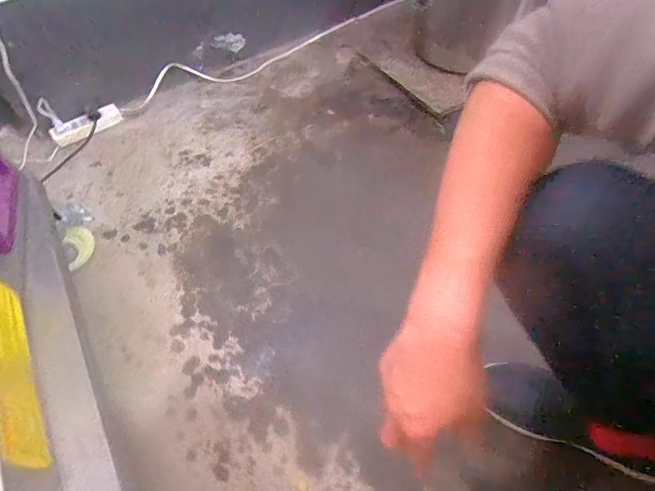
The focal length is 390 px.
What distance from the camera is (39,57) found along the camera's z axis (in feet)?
3.290

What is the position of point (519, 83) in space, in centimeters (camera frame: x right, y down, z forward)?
(15.2, -12.8, 30.9)

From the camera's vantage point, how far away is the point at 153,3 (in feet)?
4.189

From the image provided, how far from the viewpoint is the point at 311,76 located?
134.9 centimetres

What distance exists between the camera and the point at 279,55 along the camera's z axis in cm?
129.1

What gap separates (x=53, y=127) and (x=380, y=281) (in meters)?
0.999

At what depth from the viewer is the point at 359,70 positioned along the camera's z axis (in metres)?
1.289

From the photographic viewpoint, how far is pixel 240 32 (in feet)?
4.255

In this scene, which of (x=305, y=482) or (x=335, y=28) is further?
(x=335, y=28)

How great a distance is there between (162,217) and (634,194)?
89.3 cm

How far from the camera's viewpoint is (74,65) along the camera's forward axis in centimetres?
107.3

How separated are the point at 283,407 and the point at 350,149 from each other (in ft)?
2.341

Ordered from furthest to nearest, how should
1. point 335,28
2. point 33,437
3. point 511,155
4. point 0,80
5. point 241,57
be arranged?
point 241,57 > point 335,28 > point 0,80 > point 33,437 > point 511,155

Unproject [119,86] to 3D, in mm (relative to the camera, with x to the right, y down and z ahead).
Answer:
(-626, -478, 1174)

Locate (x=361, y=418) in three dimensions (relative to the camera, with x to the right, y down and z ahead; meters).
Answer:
(0.055, 0.285, 0.641)

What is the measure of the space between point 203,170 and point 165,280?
33.5 cm

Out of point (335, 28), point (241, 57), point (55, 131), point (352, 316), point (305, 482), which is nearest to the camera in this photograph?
point (305, 482)

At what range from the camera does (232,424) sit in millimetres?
654

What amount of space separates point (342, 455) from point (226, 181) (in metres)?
0.684

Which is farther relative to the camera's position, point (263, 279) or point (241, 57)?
point (241, 57)

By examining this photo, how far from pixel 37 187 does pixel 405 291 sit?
72.4cm

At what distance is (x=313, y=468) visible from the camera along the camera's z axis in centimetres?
61.5
